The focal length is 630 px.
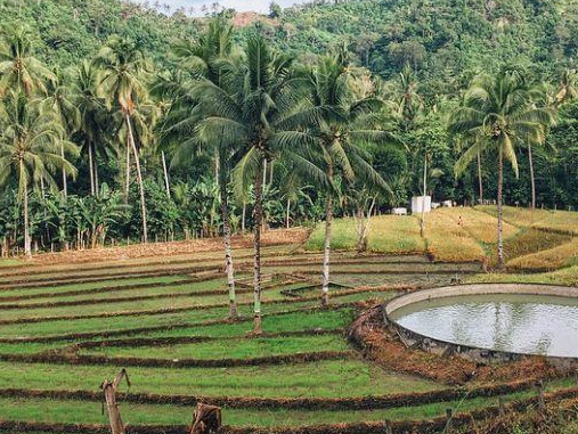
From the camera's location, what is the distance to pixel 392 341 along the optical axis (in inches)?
884

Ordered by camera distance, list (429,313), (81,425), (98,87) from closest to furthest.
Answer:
(81,425), (429,313), (98,87)

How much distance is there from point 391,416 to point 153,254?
110 feet

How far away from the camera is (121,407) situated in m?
18.5

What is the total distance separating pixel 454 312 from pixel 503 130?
1321 centimetres

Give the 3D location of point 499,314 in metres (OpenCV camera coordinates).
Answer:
(9.04, 4.20, 26.55)

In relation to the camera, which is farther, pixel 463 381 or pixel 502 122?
pixel 502 122

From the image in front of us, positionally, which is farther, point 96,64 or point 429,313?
point 96,64

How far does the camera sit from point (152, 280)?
37788 millimetres

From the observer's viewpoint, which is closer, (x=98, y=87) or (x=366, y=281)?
(x=366, y=281)

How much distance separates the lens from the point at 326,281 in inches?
1119

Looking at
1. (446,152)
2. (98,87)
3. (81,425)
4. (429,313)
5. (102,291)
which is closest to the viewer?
(81,425)

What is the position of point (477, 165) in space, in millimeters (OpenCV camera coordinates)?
(20035, -5463, 66186)

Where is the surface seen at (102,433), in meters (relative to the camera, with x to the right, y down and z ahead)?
(-4.82, 5.60, 16.38)

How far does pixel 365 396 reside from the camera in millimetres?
17575

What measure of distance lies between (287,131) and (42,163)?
30.4 metres

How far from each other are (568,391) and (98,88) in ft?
146

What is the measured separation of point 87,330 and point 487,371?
16.1 m

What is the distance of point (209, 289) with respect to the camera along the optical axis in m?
34.0

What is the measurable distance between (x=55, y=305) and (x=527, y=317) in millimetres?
22513

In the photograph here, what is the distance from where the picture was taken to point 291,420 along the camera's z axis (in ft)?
54.8

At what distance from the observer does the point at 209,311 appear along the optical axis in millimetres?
29399

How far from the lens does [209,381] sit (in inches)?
787
